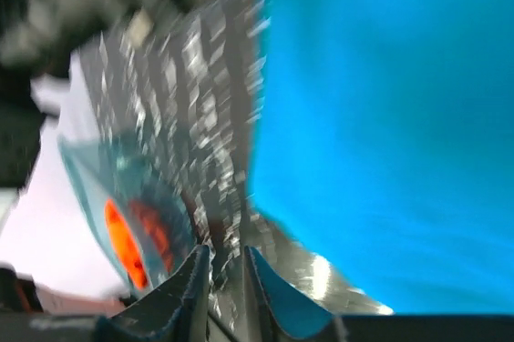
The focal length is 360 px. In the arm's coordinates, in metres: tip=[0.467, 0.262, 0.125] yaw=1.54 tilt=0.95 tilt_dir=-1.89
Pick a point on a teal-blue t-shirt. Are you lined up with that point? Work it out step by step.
Teal-blue t-shirt: pixel (385, 162)
Going straight down, the gripper lands at: (361, 178)
Gap right in the picture ≈ 0.011 m
Gap up in the picture ≈ 0.014 m
Picture right, in the arm's axes = (cos(yaw), sin(yaw)) = (cos(1.54), sin(1.54)) = (0.031, 1.000)
Picture up, in the arm's axes = (-sin(yaw), cos(yaw)) = (-1.000, 0.031)
Move = gap right × picture right + gap up × picture up = 0.011 × (0.031, 1.000) + 0.014 × (-1.000, 0.031) = (-0.014, 0.011) m
New position = tip + move = (0.467, 0.262) + (-0.014, 0.011) = (0.453, 0.273) m
Length of the move = √((-0.014)² + 0.011²) = 0.018 m
Lined up (within 0.02 m)? 0.018 < 0.02, so yes
